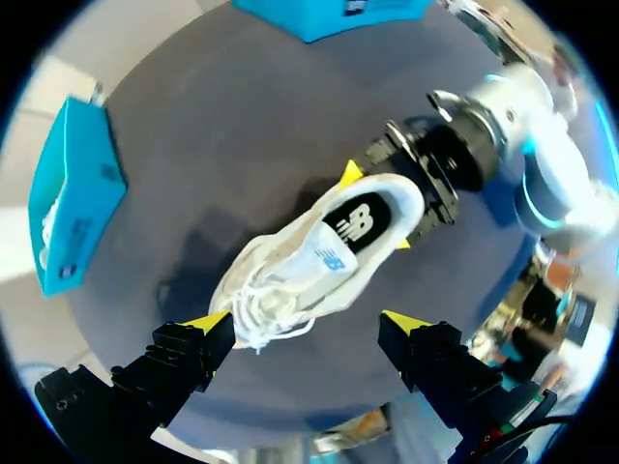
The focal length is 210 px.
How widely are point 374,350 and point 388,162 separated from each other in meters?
0.29

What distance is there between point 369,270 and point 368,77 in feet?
0.97

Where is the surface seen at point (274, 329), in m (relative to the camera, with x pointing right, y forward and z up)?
(-0.034, 0.190, -0.094)

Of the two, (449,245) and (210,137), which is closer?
(210,137)

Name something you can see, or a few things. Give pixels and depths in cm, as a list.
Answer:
- tongue (324,255): 17.3 cm
- insole (357,220): 23.0 cm

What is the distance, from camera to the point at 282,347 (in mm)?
281

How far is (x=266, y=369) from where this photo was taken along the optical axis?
0.28 metres

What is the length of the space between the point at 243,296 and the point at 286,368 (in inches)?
7.38

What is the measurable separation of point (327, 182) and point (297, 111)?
113mm

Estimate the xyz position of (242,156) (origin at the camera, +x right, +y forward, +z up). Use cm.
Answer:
(-9.0, 25.4, 11.0)

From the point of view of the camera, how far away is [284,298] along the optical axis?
189mm

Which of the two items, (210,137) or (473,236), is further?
(473,236)

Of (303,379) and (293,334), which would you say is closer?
(293,334)

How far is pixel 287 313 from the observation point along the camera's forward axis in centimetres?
18.9

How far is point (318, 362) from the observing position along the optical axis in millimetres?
285

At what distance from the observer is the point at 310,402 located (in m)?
0.29

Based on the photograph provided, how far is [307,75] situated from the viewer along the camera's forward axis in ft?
0.80

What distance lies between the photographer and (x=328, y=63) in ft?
0.79
